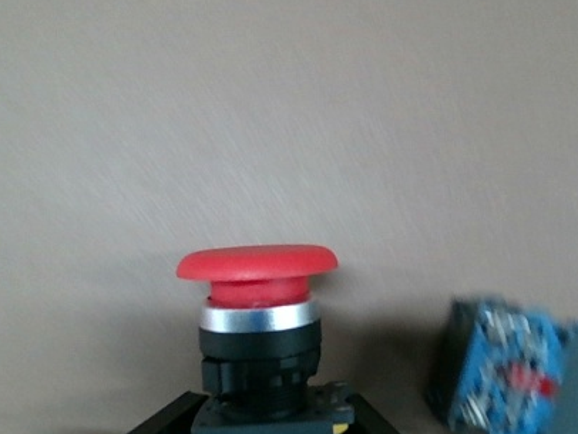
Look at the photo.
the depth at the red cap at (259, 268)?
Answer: 12.6 centimetres
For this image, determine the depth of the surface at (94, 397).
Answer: 16.5 centimetres
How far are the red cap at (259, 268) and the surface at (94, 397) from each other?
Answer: 7.6 centimetres
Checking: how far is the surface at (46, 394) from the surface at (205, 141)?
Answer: 8.9 centimetres
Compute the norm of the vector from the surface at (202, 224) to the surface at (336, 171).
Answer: 4.4 centimetres
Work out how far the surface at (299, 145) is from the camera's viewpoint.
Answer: 17.1 centimetres
